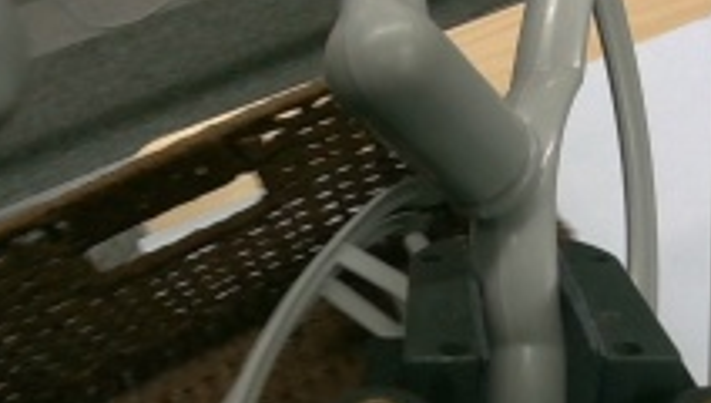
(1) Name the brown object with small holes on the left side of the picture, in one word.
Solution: Basket
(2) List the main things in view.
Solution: Brown basket, grey tubes, dark bracket, light wood surface, white sheet
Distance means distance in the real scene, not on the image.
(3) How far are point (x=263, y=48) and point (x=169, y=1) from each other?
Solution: Taking depth into account, point (x=263, y=48) and point (x=169, y=1) are 0.3 meters apart.
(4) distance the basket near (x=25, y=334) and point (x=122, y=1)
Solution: Measured point to point, the basket near (x=25, y=334) and point (x=122, y=1) are 1.5 meters apart.
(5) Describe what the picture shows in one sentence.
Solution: A close, blurry view shows grey tubular parts and a dark bracket in front of a brown basket with a handle opening, with a light wood surface and a white area behind.
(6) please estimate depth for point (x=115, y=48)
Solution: The camera depth at point (x=115, y=48) is 1.6 meters.
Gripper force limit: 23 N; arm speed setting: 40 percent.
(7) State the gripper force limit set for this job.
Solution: 23 N
